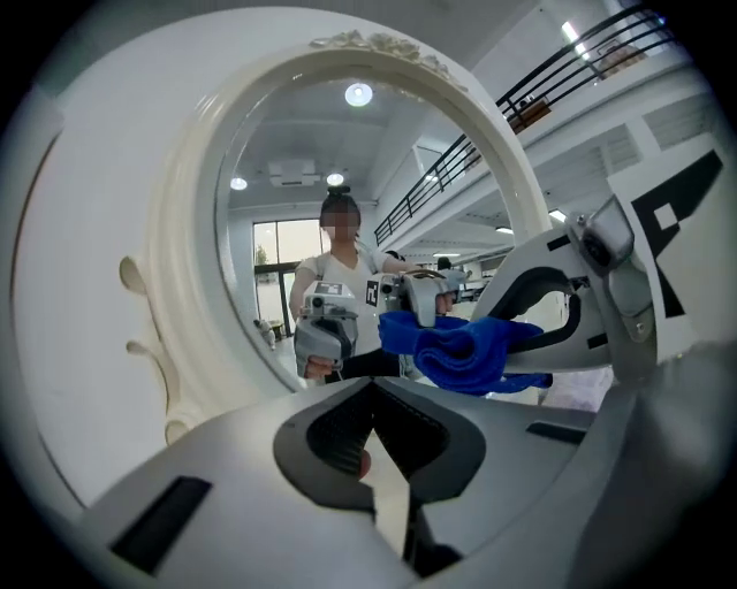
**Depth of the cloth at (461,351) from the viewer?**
Approximately 4.0 in.

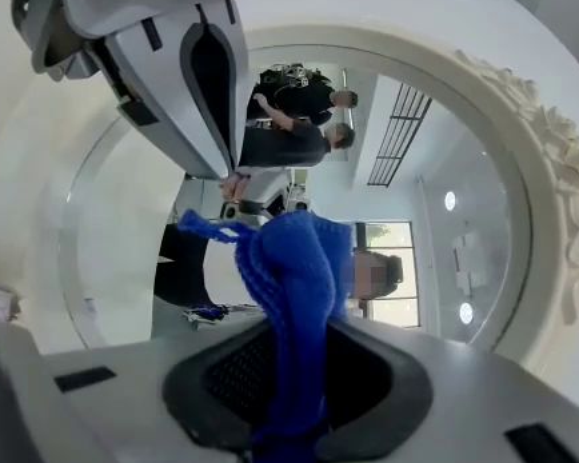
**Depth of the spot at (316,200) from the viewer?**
Approximately 254.7 in.

